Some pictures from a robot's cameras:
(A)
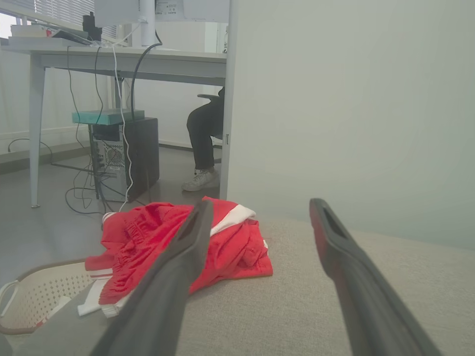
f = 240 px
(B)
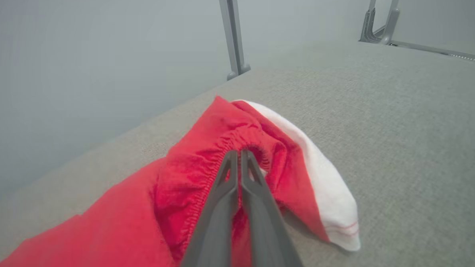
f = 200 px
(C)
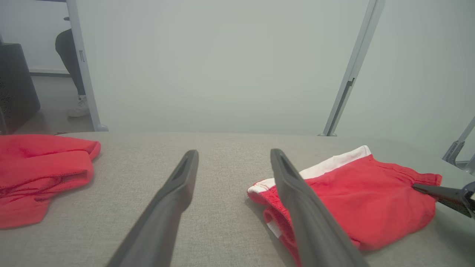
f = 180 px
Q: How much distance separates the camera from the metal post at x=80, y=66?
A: 0.577 m
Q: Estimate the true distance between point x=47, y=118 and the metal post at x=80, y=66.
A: 1.060 m
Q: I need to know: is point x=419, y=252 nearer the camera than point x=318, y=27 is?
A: Yes
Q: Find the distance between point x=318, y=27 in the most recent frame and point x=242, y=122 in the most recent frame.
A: 0.439 m
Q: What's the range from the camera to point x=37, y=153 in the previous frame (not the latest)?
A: 0.451 m
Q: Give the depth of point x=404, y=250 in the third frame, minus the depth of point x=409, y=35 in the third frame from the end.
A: -0.401 m
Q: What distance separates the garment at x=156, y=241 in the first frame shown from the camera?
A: 0.298 m
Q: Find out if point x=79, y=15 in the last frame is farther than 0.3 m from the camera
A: Yes
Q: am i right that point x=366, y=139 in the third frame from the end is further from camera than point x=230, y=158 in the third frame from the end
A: No
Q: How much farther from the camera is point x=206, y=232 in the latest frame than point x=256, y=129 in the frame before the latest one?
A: 0.079 m
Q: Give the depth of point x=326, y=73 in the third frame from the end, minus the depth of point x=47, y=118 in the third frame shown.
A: -0.525 m
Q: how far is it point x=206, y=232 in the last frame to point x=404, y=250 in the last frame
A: 0.242 m
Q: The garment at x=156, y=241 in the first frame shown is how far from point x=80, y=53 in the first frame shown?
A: 1.013 m
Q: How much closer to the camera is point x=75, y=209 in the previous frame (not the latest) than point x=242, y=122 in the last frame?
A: 0.598 m
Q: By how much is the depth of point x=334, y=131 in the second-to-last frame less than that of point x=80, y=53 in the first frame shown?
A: 0.791 m
